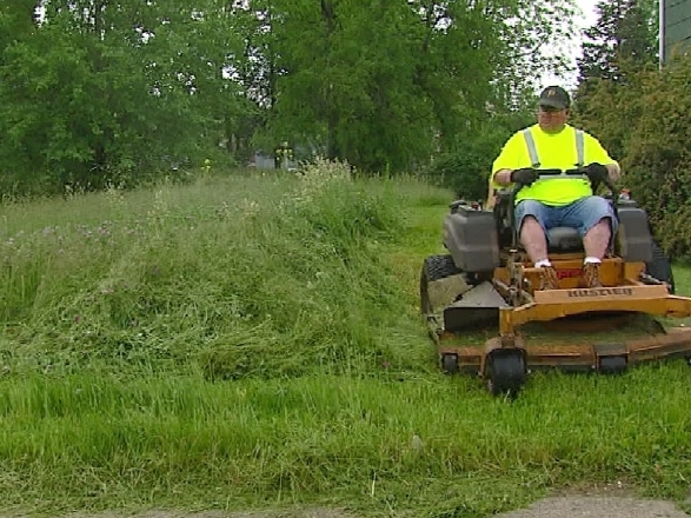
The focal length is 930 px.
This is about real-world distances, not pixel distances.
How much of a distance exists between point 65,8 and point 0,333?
17303mm

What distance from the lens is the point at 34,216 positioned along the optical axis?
9.29 meters

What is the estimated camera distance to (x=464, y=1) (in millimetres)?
28806

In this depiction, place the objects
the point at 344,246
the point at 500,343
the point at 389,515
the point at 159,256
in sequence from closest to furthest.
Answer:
the point at 389,515
the point at 500,343
the point at 159,256
the point at 344,246

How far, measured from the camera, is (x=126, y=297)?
643cm

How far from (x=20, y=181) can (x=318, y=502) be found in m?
17.3

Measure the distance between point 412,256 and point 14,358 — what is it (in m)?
4.90

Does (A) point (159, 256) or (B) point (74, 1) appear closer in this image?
(A) point (159, 256)

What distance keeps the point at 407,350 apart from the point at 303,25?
79.4 feet

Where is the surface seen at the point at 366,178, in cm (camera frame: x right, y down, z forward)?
(36, -140, 1606)

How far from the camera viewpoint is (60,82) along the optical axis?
20.5m

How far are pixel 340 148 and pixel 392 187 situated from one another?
45.2 feet

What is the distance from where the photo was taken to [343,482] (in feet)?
13.5

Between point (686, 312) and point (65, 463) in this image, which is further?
point (686, 312)

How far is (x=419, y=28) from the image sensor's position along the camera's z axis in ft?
91.5

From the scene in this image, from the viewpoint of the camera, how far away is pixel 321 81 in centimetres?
2784

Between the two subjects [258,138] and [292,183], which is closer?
[292,183]

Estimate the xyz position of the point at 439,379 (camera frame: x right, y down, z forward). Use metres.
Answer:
(0.53, 0.68, 5.31)

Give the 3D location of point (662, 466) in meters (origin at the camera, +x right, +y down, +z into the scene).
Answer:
(1.39, 0.91, 4.20)

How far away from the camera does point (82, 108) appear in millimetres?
20411

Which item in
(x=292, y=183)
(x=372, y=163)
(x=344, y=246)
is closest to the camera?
(x=344, y=246)

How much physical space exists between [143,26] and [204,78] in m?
1.99

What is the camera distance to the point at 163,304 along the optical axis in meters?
6.47
